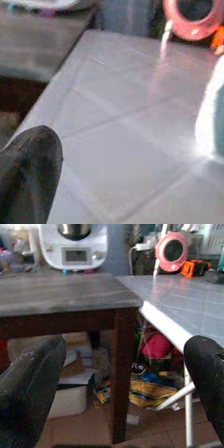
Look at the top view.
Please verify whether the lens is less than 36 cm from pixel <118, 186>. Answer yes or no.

yes

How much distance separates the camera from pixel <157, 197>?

approximately 22.1 cm

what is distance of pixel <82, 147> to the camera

approximately 27.4 cm

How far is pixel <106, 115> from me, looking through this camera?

approximately 33.7 cm

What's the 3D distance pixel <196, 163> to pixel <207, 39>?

approximately 52.3 cm

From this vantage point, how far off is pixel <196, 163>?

approximately 26.8 cm

